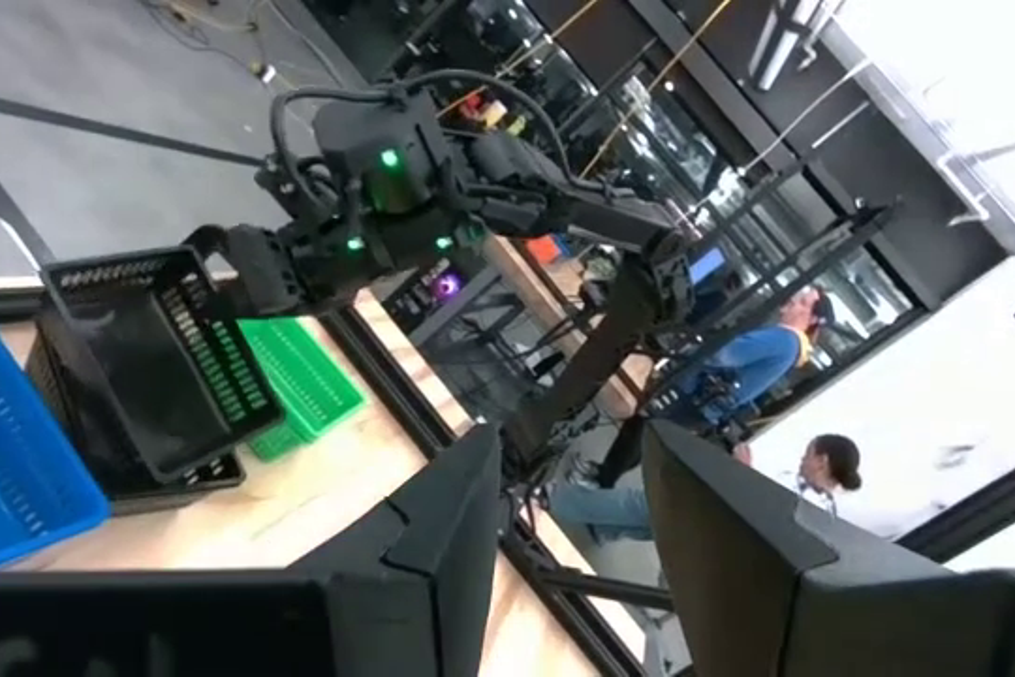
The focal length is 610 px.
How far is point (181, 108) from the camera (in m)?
2.67
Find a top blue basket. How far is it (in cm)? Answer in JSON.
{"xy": [6, 497], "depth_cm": 36.5}
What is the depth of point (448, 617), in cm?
6.4
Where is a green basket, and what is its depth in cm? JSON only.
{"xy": [318, 393], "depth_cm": 64.2}
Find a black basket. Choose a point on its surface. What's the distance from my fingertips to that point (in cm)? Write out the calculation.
Where the fingertips would meet: pixel (572, 451), depth ≈ 11.0 cm
Black basket: pixel (140, 328), depth ≈ 49.4 cm
Ahead = object depth - fingertip depth = 49.4 - 11.0 = 38.4 cm
Right of the fingertips ≈ -31.7 cm
Down from the fingertips ≈ -3.3 cm
Distance = √(ahead² + right² + down²) = √(38.4² + (-31.7)² + (-3.3)²) = 49.9 cm
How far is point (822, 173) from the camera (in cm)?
382.8
